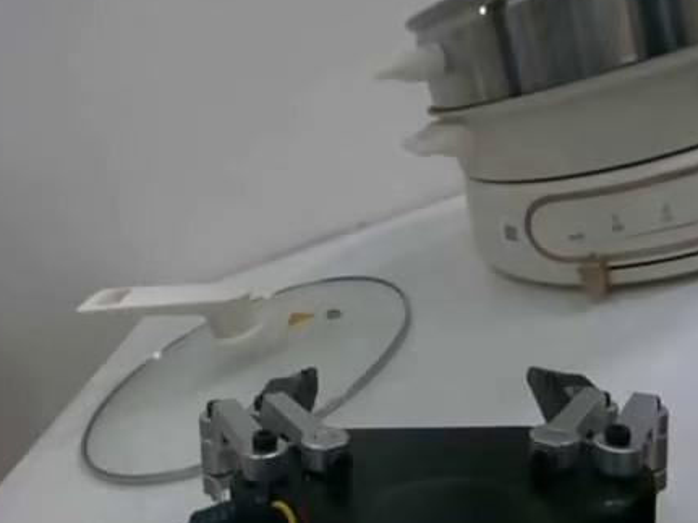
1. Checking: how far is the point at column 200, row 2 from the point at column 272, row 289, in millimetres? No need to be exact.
375mm
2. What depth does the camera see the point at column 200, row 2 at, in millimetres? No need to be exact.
685mm
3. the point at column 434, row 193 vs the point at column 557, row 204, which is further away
the point at column 434, row 193
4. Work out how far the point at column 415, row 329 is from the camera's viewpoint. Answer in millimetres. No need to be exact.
423mm
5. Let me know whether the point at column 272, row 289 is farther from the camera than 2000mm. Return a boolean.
false
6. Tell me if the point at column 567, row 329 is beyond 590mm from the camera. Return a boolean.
false
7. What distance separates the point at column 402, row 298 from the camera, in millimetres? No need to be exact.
479mm
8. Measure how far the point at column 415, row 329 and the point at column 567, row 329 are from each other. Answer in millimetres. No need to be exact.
122mm
